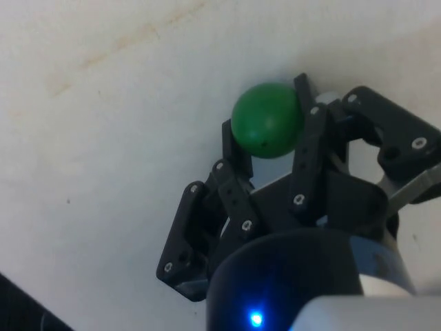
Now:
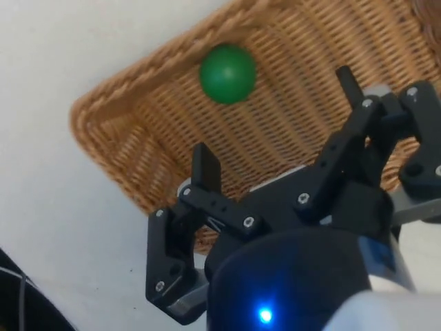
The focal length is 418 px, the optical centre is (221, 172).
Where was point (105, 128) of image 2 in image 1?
out of view
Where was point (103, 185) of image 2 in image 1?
out of view
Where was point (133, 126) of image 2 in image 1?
out of view
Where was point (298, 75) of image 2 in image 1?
out of view
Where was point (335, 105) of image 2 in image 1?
out of view
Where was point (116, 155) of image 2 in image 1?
out of view
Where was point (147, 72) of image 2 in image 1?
out of view
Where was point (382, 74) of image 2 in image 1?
out of view
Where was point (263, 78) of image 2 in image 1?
out of view
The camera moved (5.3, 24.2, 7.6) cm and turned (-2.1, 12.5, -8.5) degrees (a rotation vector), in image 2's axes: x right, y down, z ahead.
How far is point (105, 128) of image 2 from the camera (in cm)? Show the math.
In image 1: out of view, so can't triangulate
Depth by eye ≈ 35.2 cm
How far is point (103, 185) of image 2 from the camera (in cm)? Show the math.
In image 1: out of view, so can't triangulate
Depth by eye ≈ 45.8 cm
